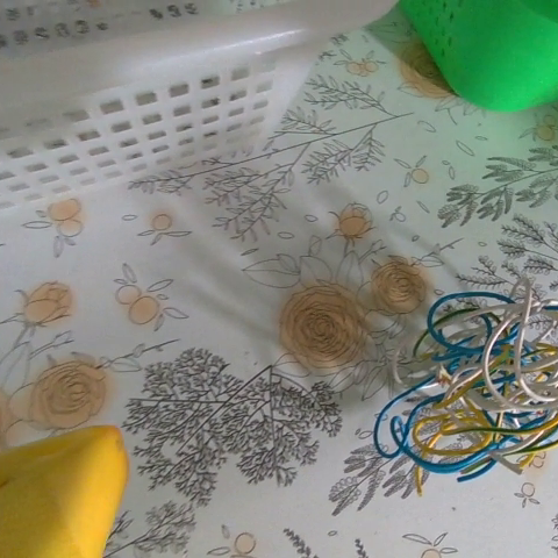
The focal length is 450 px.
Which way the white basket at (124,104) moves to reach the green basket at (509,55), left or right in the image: right.
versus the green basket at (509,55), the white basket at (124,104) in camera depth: closer
